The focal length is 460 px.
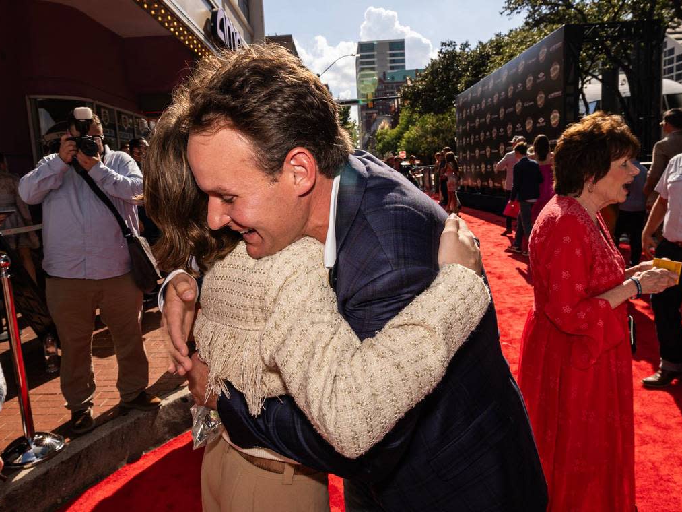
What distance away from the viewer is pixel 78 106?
798 cm

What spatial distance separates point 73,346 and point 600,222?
3.56 metres

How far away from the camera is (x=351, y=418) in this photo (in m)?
0.87

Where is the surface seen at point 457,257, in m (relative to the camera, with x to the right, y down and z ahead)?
(0.26, 0.00, 1.02)

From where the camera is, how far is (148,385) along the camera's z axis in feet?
13.5

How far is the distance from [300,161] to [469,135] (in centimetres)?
1811

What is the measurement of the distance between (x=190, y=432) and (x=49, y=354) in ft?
6.11

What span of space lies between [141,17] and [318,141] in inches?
332

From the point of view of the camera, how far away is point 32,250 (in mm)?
5969

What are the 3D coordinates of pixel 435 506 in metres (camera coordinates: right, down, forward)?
(0.23, 0.60, 1.09)

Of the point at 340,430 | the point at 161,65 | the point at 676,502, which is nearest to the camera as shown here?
the point at 340,430

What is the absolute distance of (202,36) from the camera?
7977 millimetres

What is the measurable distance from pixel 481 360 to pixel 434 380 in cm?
26

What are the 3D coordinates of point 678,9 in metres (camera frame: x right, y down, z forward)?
(13.47, -9.80, 18.11)

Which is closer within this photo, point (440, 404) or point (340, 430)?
point (340, 430)

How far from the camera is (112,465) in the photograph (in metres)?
3.26

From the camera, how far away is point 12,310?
3061mm

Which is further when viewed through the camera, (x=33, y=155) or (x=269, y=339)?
(x=33, y=155)

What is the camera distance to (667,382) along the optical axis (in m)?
3.92

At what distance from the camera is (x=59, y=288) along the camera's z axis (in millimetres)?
3339

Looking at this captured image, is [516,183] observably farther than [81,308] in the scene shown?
Yes

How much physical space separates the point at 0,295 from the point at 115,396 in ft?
7.50

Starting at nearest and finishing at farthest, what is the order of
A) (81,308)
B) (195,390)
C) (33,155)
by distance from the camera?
(195,390) < (81,308) < (33,155)
